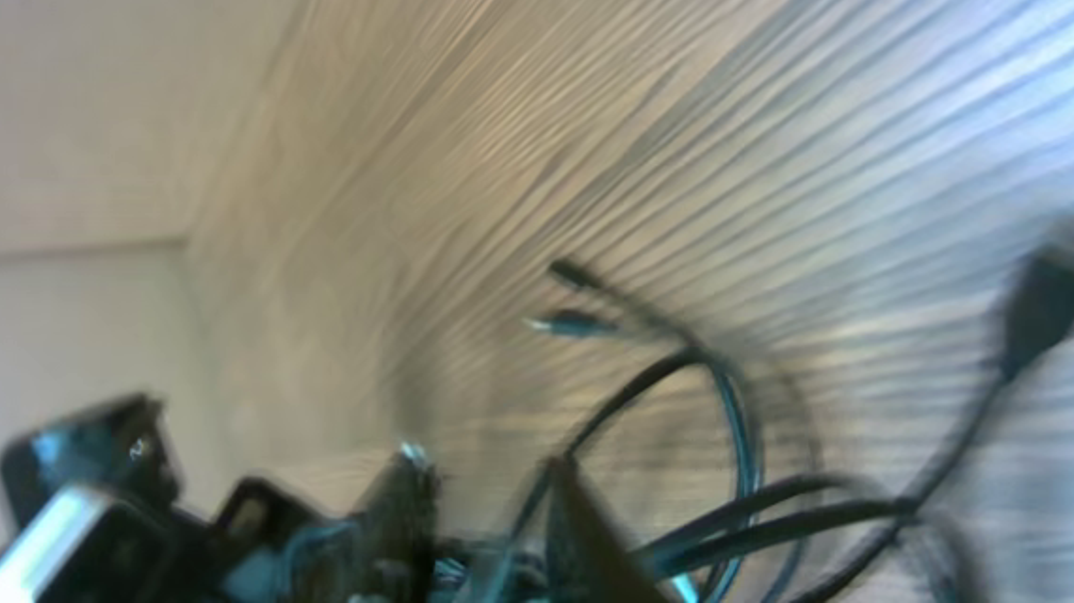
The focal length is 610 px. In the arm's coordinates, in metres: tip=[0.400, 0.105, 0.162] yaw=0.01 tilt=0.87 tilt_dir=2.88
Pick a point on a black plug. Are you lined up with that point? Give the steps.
Black plug: at (1050, 300)
Where the gripper would land, going straight down: (884, 294)
Error right in the image ≈ 0.041 m
Error up in the image ≈ 0.008 m
Image right, in the arm's axes = (cos(yaw), sin(yaw)) = (cos(0.01), sin(0.01)) = (1.000, 0.010)
Image up, in the arm's axes = (-sin(yaw), cos(yaw)) = (-0.010, 1.000)
Move = error right * image right + error up * image up = 0.041 * (1.000, 0.010) + 0.008 * (-0.010, 1.000) = (0.041, 0.008) m
Target = tip + move = (0.400, 0.105) + (0.041, 0.008) = (0.441, 0.113) m
Distance to move = sqrt(0.041^2 + 0.008^2) = 0.042 m
Lined up (within 0.02 m)? 0.042 >= 0.02, so no
